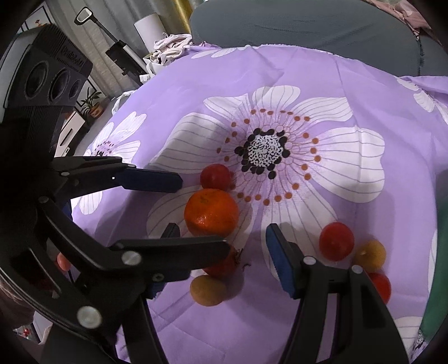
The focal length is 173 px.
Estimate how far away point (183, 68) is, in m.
0.360
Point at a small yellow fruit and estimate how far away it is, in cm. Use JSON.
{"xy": [208, 289], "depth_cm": 10.1}
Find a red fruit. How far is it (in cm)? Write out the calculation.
Pixel: (215, 177)
Edge pixels: (200, 174), (232, 178)
Span in pixels = sqrt((232 - 200)^2 + (178 - 174)^2) = 32 px
Physical span: about 2.9 cm
Distance = focal length * physical span / span in pixels = 173 * 2.9 / 32 = 15.7 cm
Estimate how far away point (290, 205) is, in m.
0.134
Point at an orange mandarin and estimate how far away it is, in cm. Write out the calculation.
Pixel: (211, 211)
Edge pixels: (184, 211), (239, 214)
Span in pixels = sqrt((239 - 184)^2 + (214 - 211)^2) = 55 px
Physical span: about 4.1 cm
Distance = focal length * physical span / span in pixels = 173 * 4.1 / 55 = 12.9 cm
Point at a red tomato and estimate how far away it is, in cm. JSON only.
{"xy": [220, 269], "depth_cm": 10.7}
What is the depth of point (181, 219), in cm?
15.0
